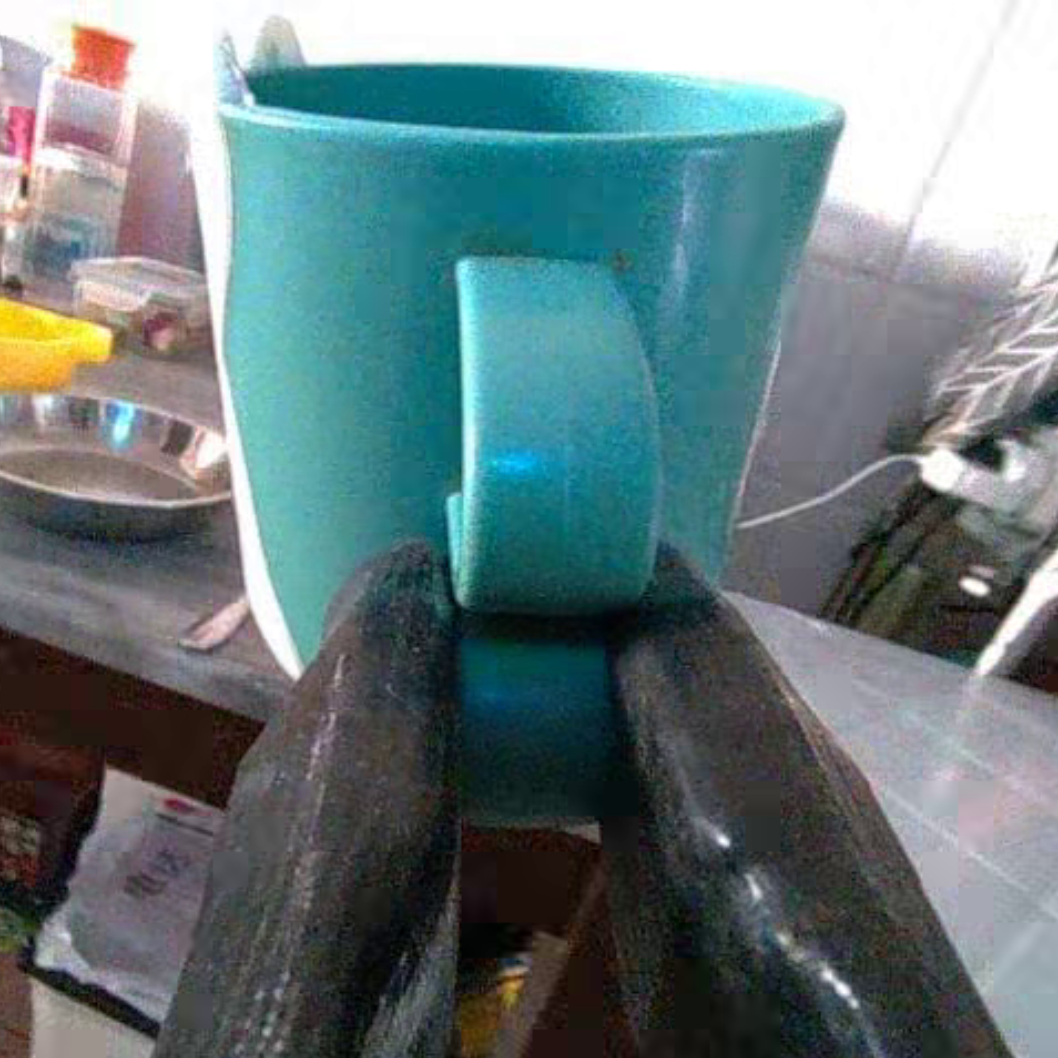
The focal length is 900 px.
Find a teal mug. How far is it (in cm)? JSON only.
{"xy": [515, 378], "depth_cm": 7.2}
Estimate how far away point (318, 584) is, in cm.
11.7
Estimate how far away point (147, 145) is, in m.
0.959
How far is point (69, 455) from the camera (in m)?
0.497
